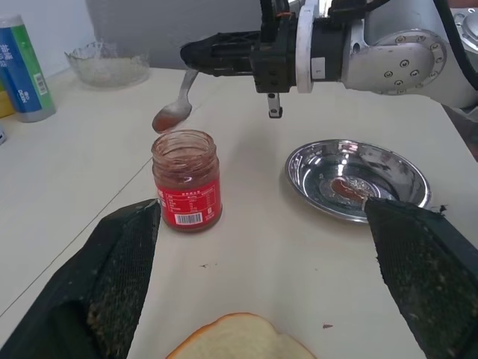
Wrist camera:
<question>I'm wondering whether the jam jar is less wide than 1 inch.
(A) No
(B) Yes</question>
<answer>A</answer>
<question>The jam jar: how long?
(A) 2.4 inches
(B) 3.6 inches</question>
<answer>B</answer>
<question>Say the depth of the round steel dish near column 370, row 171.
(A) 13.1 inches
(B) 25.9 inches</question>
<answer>A</answer>
